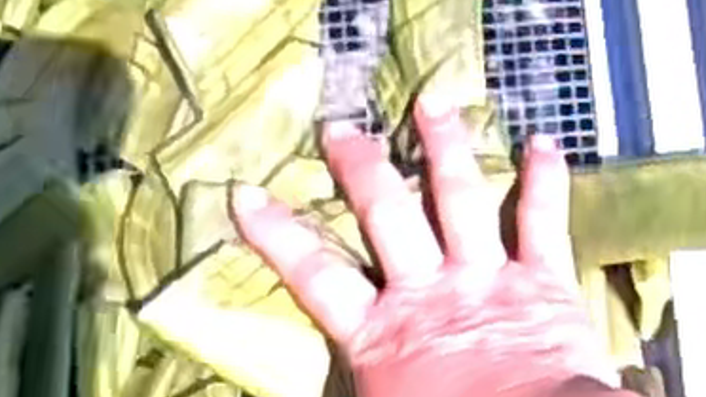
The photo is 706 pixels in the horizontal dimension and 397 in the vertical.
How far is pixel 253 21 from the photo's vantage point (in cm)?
46.3

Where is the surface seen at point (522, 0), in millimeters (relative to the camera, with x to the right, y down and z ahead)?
(60, -69, 473)

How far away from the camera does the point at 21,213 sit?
1.533ft

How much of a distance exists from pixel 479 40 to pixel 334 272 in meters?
0.10

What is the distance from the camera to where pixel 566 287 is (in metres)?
0.43

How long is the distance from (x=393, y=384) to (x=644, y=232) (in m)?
0.09

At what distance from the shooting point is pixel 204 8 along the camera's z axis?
0.46m

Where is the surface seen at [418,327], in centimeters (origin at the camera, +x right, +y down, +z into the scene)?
(2.0, 4.0, 41.9)

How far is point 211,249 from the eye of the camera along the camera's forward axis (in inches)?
17.80

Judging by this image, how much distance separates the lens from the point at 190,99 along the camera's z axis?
18.43 inches

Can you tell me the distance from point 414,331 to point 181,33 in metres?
0.13

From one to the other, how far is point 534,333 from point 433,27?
118mm

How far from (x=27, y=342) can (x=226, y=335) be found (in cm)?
6.3

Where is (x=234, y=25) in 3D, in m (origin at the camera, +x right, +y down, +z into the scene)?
(-0.040, -0.059, 0.462)

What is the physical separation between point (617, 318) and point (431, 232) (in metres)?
0.07

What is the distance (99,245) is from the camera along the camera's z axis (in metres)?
0.47

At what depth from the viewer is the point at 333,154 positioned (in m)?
0.46

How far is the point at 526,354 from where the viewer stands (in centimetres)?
39.8
